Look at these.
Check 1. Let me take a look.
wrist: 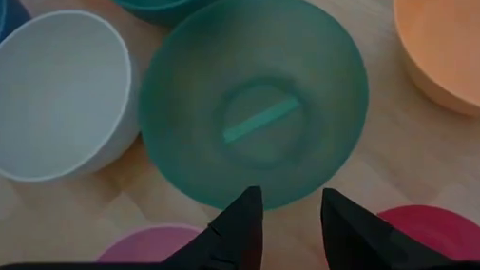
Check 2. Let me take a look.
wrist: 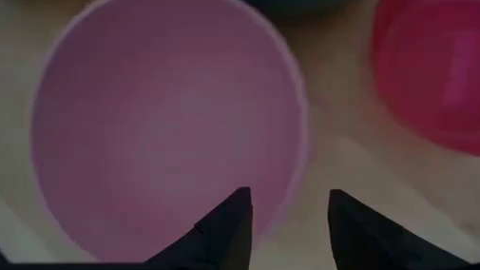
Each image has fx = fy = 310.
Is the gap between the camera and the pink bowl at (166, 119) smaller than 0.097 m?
No
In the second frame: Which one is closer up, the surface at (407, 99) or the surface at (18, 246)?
surface at (407, 99)
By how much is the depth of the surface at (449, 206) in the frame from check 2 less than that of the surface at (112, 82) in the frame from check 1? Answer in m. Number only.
0.138
